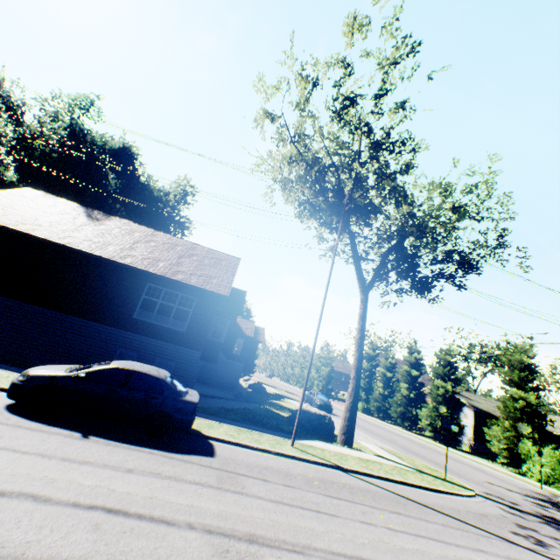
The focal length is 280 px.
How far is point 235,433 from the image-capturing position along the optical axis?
10305 millimetres

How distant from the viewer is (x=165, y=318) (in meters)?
39.2

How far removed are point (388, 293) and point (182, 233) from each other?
3424 cm

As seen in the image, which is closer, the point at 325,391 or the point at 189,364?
the point at 189,364

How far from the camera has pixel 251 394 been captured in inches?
1286

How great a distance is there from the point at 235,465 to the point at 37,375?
5740 millimetres

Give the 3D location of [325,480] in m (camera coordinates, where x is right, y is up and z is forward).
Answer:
(1.36, -5.93, 8.27)

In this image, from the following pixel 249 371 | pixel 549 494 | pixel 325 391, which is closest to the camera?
pixel 549 494

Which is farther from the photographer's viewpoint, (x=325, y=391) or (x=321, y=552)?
(x=325, y=391)

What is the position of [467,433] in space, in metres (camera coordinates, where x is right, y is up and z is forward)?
(21.28, -17.41, 31.75)

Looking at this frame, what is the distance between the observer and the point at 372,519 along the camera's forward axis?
6492 mm

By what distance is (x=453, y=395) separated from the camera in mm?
31266

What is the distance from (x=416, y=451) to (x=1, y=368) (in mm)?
23566

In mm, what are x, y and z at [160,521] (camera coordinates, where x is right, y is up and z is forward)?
(-1835, -3703, 4301)

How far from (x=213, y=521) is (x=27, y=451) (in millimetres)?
3718

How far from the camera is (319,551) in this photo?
184 inches

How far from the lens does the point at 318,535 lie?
5172 mm

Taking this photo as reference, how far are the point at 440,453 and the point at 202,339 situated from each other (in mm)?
20796

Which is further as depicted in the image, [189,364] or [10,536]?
[189,364]

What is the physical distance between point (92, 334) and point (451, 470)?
21.2m

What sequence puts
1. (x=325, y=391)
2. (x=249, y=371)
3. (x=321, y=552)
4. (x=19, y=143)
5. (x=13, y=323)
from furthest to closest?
1. (x=325, y=391)
2. (x=249, y=371)
3. (x=19, y=143)
4. (x=13, y=323)
5. (x=321, y=552)

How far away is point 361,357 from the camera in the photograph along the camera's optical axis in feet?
51.6

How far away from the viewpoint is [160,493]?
509 centimetres
